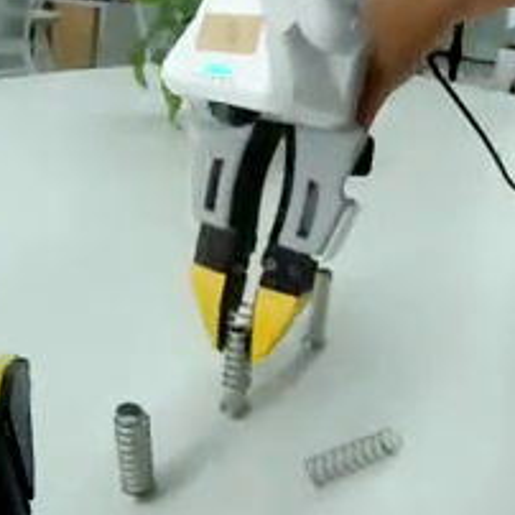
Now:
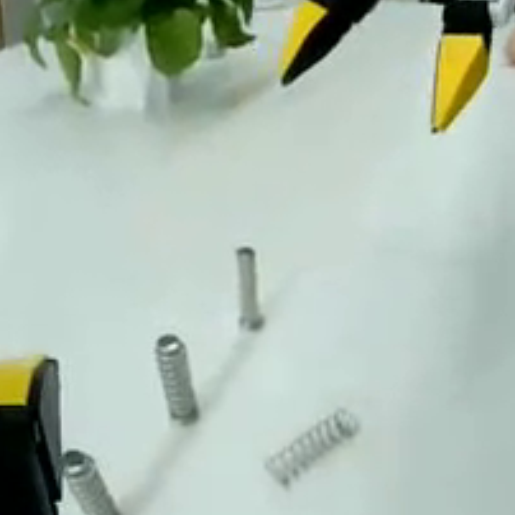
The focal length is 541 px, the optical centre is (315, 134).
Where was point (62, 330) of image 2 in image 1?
[129, 315]
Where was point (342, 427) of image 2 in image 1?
[385, 445]
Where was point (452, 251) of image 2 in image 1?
[511, 313]
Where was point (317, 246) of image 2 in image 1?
[385, 288]
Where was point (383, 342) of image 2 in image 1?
[435, 380]
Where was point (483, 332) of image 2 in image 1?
out of view
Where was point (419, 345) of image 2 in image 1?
[468, 387]
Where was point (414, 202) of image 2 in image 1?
[481, 266]
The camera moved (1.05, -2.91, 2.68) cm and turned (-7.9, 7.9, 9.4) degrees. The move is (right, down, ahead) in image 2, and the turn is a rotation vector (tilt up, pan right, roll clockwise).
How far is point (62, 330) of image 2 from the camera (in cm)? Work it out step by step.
Match in image 1: (129, 315)
Lens distortion: too large to triangulate
Estimated depth: about 31.9 cm
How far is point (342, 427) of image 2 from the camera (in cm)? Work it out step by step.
Match in image 1: (385, 445)
Lens distortion: too large to triangulate
Estimated depth: about 26.0 cm
